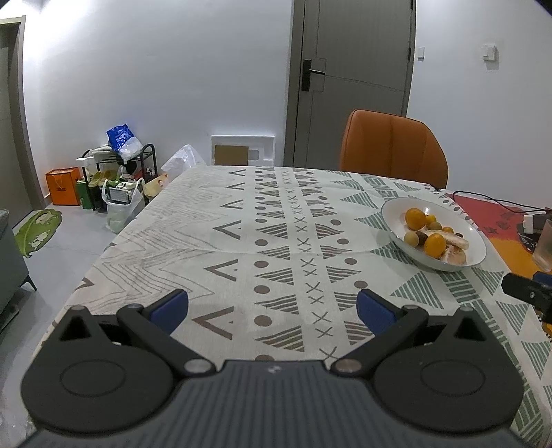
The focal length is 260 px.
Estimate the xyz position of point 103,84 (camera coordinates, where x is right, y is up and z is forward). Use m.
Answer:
(-1.358, 1.161, 1.463)

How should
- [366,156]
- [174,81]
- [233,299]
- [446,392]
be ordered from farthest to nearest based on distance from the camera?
[174,81], [366,156], [233,299], [446,392]

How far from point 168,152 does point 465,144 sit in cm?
198.4

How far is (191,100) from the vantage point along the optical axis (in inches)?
63.04

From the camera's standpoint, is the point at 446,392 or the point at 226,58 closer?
the point at 446,392

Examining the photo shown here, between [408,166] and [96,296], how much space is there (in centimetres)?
103.4

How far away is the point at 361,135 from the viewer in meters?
0.809

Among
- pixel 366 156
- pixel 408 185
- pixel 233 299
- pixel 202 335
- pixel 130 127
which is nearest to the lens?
pixel 202 335

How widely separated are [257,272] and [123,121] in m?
1.986

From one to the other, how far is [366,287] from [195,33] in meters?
1.882

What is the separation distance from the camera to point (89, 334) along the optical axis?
6.4cm

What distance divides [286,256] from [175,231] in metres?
0.177

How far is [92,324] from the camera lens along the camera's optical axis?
0.218ft

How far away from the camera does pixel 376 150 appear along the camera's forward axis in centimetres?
84.8

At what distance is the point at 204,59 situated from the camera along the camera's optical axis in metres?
1.442

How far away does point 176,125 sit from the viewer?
5.568 feet

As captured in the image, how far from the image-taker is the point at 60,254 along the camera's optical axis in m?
1.339

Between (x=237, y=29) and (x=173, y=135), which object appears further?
(x=173, y=135)

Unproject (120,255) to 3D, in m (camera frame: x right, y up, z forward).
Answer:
(-0.223, -0.037, 0.324)

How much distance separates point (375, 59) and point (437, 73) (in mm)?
474

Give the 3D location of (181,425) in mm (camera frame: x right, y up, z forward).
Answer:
(-18, -39, 38)

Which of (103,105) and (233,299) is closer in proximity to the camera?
(233,299)

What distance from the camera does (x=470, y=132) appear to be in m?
0.956
